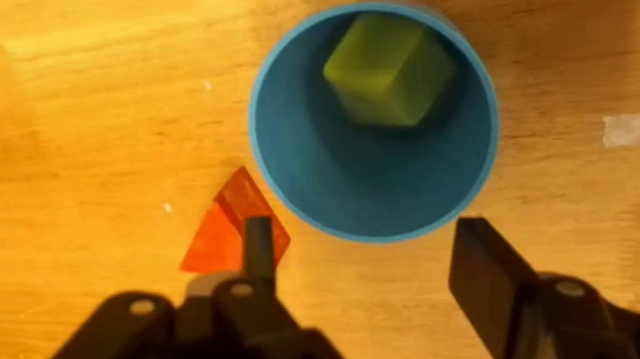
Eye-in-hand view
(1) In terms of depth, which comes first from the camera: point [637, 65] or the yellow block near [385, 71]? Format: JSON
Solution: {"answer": "yellow block near [385, 71]"}
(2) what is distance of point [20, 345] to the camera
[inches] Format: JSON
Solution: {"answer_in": 15.5}
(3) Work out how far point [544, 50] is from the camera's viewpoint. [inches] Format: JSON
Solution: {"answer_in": 10.0}
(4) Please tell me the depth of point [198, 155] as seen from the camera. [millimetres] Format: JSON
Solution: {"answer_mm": 308}
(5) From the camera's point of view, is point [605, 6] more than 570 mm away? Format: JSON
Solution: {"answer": false}
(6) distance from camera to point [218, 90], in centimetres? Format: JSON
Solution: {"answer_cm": 29.2}
